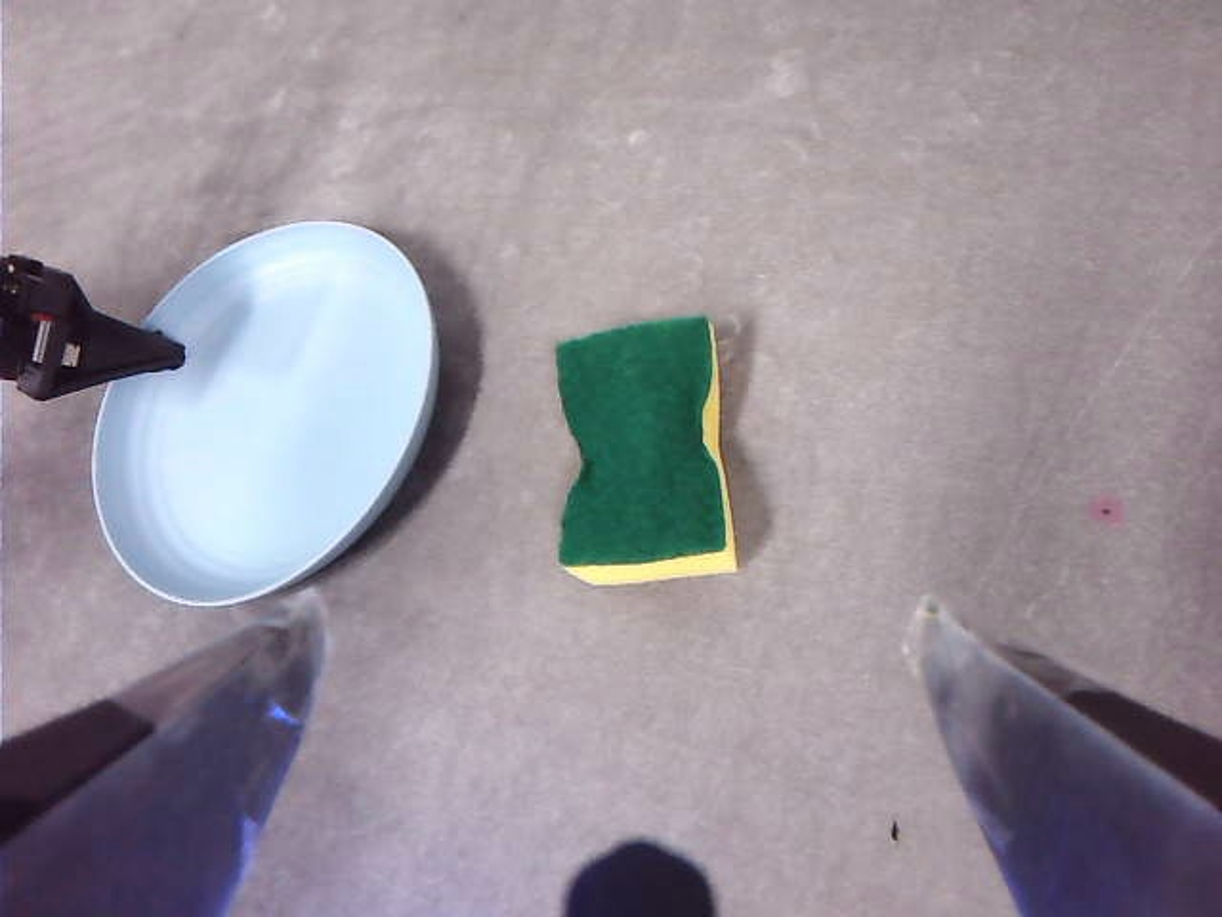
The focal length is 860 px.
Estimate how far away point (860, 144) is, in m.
0.388
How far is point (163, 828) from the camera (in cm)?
8.9
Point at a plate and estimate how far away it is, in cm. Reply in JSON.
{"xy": [243, 463], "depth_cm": 43.8}
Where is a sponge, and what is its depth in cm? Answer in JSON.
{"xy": [646, 511], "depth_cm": 32.8}
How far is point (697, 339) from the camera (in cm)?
34.7
